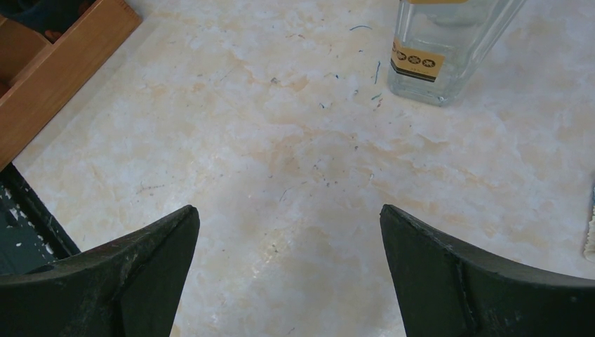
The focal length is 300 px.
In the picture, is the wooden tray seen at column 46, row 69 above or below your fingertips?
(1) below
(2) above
2
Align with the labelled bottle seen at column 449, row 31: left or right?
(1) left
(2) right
2
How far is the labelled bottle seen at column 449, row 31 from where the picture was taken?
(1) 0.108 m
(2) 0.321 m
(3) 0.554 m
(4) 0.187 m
4
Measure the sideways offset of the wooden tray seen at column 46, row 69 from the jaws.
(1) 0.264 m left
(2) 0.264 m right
1
